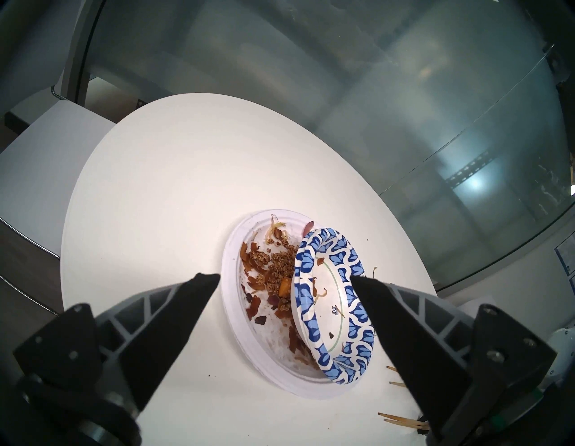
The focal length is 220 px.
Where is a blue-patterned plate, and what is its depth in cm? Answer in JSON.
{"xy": [336, 298], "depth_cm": 32.1}
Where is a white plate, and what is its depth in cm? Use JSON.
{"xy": [229, 270], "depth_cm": 23.2}
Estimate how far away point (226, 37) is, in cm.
63.2
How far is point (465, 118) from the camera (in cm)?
74.2
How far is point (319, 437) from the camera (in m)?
0.198
